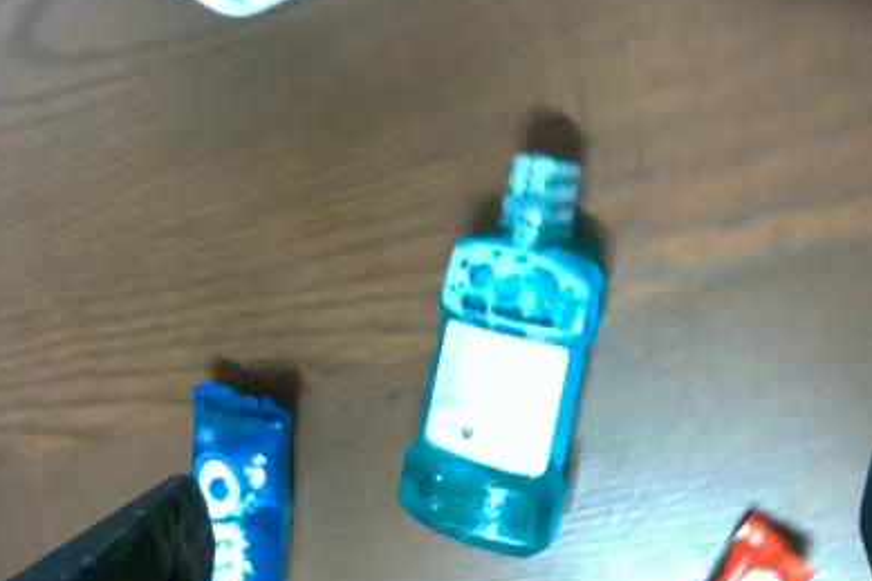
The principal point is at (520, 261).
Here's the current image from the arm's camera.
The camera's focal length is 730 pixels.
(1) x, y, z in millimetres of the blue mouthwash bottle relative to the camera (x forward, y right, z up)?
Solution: (313, 1, -11)
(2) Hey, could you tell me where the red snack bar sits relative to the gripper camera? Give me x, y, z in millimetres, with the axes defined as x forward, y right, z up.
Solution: (307, 103, -133)
